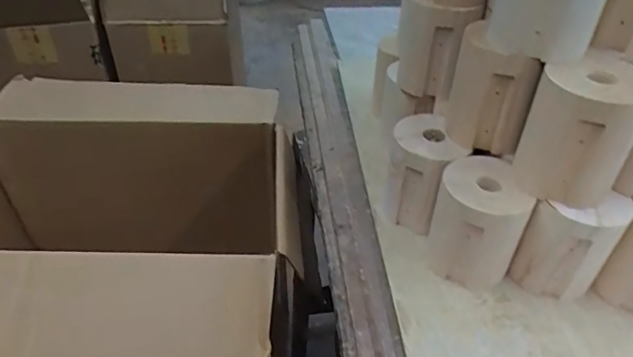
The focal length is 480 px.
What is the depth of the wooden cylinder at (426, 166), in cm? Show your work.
Edge pixels: (443, 117), (390, 220)
Physical size: about 12.2 cm
Size in the image = sqrt((443 - 390)^2 + (220 - 117)^2) = 116 px
Distance from the camera = focal length * physical size / size in the image = 480 * 12.2 / 116 = 50.5 cm
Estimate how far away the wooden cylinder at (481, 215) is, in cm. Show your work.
Edge pixels: (501, 159), (450, 280)
Physical size: about 12.4 cm
Size in the image = sqrt((501 - 450)^2 + (280 - 159)^2) = 131 px
Distance from the camera = focal length * physical size / size in the image = 480 * 12.4 / 131 = 45.4 cm
